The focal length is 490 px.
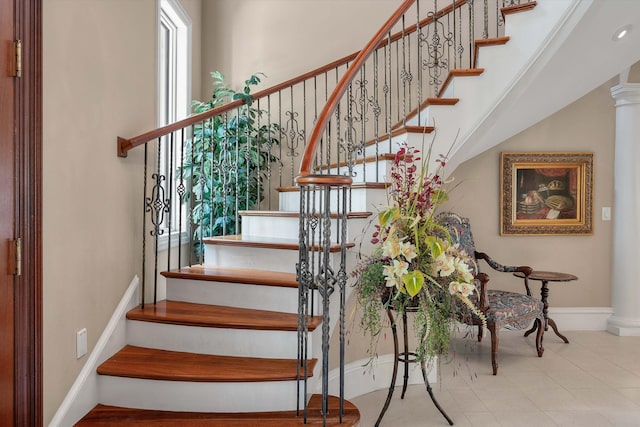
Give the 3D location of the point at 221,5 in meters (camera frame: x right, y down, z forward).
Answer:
(-1.01, -2.13, 4.97)

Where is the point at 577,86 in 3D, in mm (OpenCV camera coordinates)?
(2021, -997, 3811)

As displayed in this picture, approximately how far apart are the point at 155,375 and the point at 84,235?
0.76 meters

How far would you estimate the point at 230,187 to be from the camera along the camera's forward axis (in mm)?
4059

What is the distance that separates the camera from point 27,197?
1933mm

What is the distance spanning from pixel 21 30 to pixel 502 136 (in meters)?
3.78

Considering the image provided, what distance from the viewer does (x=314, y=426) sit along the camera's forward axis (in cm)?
213

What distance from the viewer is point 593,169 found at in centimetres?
491

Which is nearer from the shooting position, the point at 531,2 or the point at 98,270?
the point at 98,270

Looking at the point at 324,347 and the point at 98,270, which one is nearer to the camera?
the point at 324,347

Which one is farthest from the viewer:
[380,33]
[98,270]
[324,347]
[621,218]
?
[621,218]

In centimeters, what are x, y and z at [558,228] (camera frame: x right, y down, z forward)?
(241, 15, 490)

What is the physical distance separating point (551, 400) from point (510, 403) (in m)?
0.28

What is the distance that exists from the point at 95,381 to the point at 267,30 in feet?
12.4

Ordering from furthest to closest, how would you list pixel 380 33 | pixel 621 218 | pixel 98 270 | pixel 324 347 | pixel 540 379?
pixel 621 218 > pixel 540 379 > pixel 380 33 > pixel 98 270 > pixel 324 347

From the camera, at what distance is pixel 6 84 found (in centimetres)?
184

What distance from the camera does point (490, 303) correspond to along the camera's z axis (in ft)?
13.0

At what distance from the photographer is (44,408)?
6.74 ft

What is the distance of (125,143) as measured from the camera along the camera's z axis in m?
2.76

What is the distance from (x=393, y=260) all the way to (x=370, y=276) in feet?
0.58

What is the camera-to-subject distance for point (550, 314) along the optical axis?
4.95m

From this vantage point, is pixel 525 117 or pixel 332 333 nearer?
pixel 332 333

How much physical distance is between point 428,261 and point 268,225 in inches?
55.6
